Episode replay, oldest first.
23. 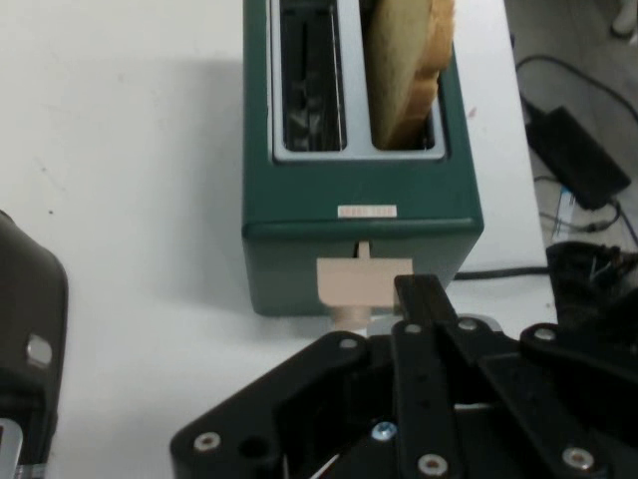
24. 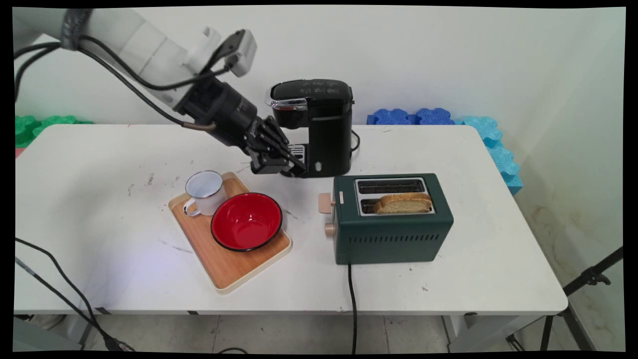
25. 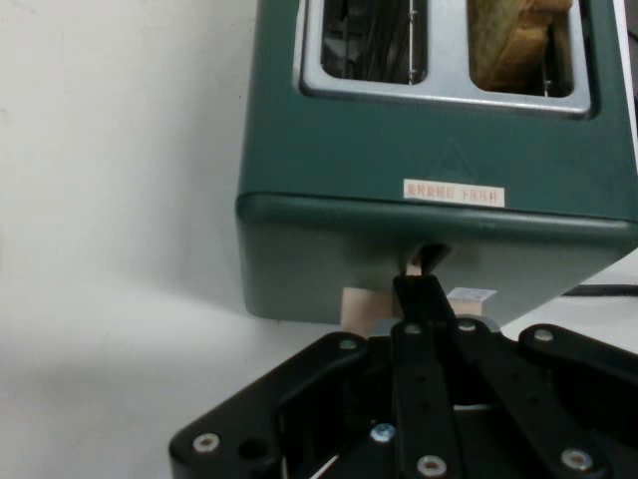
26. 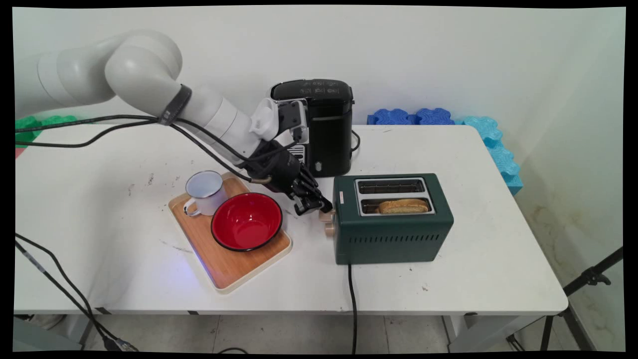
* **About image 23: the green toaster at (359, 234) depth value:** 30.7 cm
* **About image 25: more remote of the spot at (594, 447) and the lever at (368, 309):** the lever at (368, 309)
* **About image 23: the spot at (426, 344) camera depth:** 13.4 cm
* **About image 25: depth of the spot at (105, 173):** 34.1 cm
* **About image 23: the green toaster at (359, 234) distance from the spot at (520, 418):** 20.6 cm
